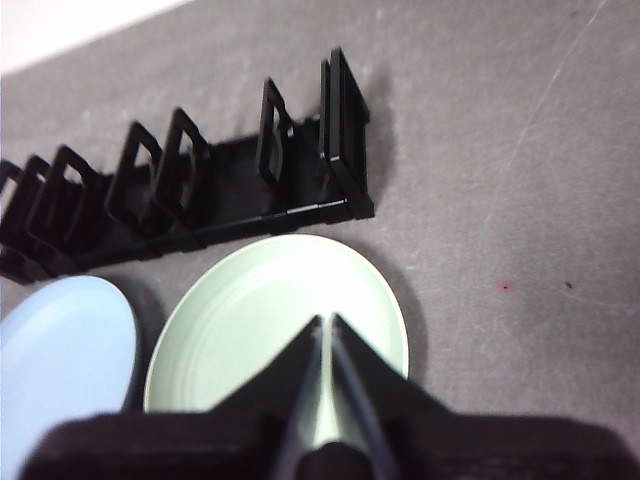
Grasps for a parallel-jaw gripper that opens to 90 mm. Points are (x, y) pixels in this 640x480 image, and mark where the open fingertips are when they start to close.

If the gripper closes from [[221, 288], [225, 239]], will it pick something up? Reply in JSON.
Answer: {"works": false, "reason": "off_balance"}

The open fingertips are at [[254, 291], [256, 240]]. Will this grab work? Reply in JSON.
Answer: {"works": true}

